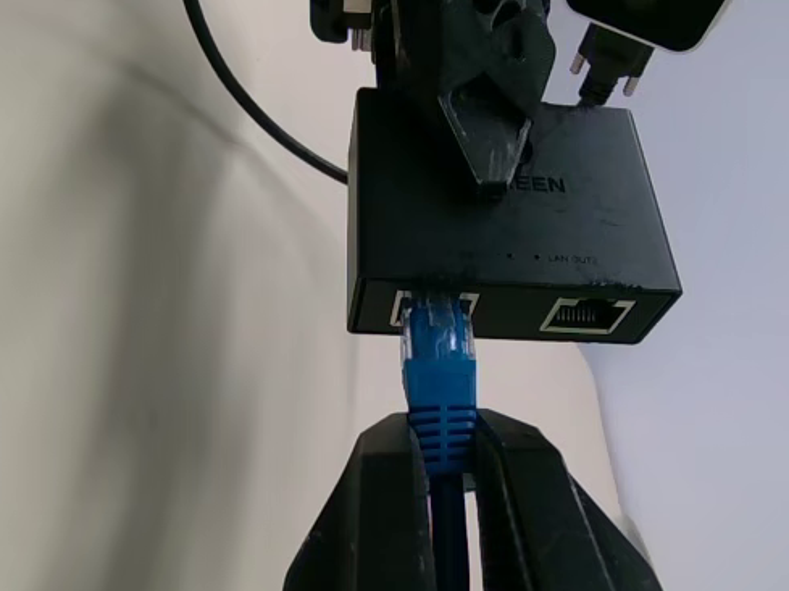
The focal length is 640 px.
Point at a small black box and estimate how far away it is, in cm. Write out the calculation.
Pixel: (567, 260)
Endpoints: (351, 210), (661, 222)
Apparent span = √((661 − 351)² + (222 − 210)²) = 310 px
Physical span ≈ 5.9 cm
Depth = focal length × physical span / apparent span = 640 × 5.9 / 310 = 12.2 cm
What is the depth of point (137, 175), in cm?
21.0
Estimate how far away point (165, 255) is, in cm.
20.7
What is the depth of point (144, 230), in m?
0.203
